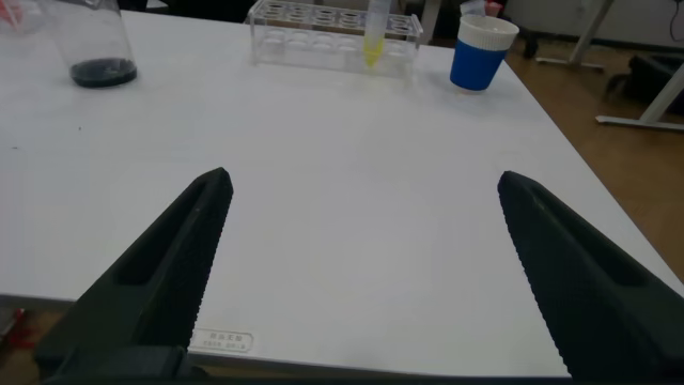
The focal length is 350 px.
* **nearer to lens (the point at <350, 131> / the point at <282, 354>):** the point at <282, 354>
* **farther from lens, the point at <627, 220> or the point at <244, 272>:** the point at <627, 220>
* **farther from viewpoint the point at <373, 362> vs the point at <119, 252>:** the point at <119, 252>
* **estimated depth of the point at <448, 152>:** 0.394 m
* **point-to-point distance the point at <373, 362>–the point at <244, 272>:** 0.111 m
